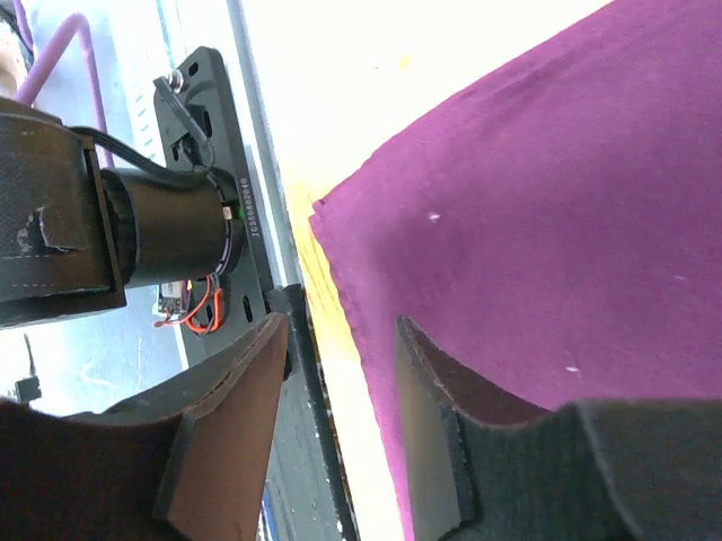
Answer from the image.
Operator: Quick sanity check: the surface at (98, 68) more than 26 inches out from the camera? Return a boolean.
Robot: false
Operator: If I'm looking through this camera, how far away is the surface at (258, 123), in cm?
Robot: about 24.2 centimetres
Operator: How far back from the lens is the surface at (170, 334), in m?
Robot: about 0.331 metres
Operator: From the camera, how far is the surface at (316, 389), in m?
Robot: about 0.242 metres
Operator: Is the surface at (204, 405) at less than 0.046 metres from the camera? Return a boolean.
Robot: false
